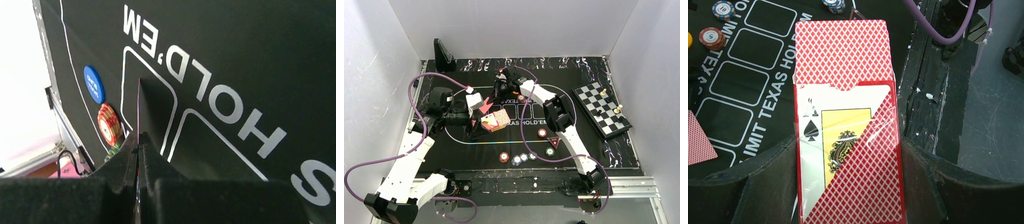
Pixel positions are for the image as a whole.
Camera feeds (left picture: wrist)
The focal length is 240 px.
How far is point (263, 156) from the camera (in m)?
0.118
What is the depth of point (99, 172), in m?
0.084
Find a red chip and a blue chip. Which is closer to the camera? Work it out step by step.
Red chip: pixel (110, 125), depth ≈ 26.3 cm
Blue chip: pixel (93, 84), depth ≈ 29.5 cm
Depths: 26.3 < 29.5
Closer: red chip
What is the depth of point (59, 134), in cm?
85.3
